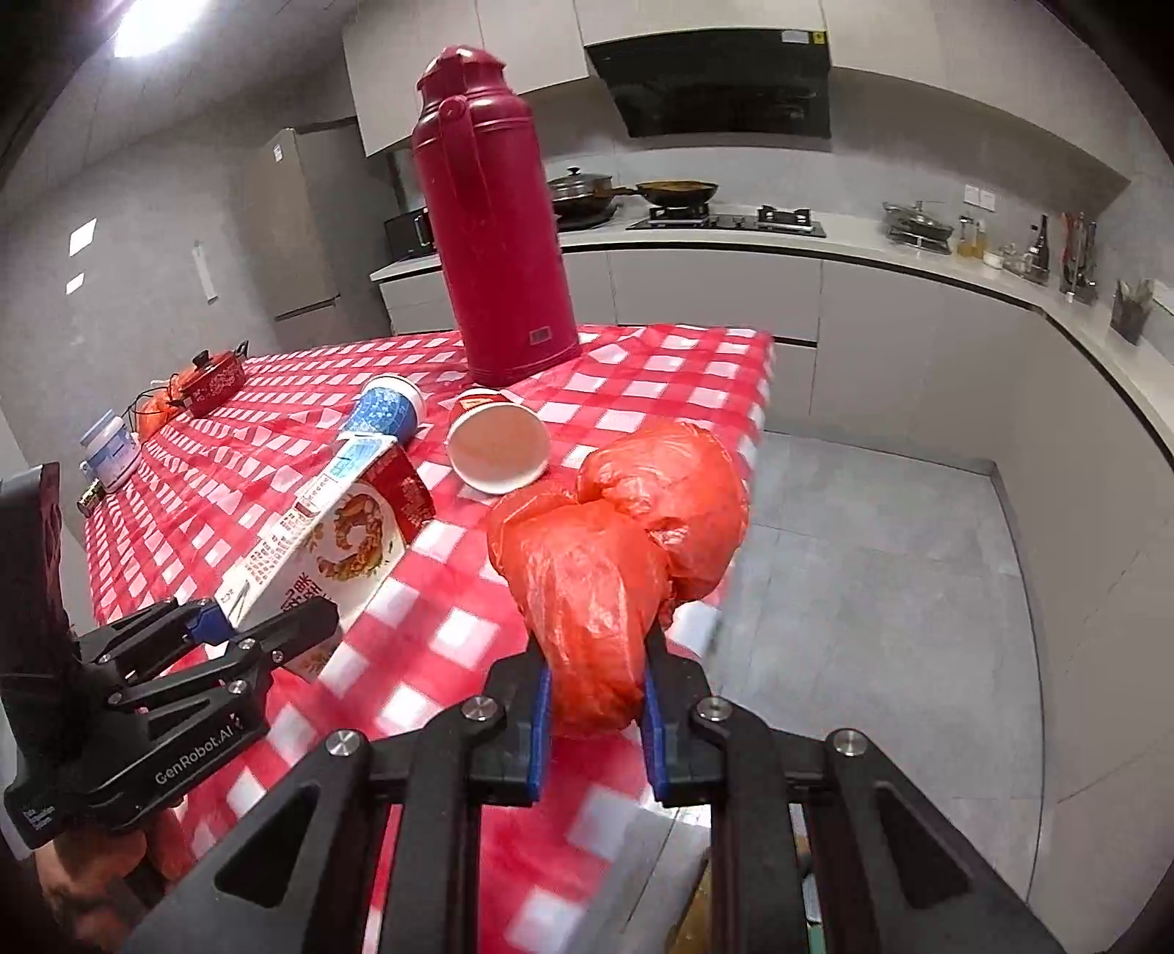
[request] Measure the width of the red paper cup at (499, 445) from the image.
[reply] 7.4cm
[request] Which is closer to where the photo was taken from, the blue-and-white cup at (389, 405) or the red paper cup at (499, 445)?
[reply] The red paper cup
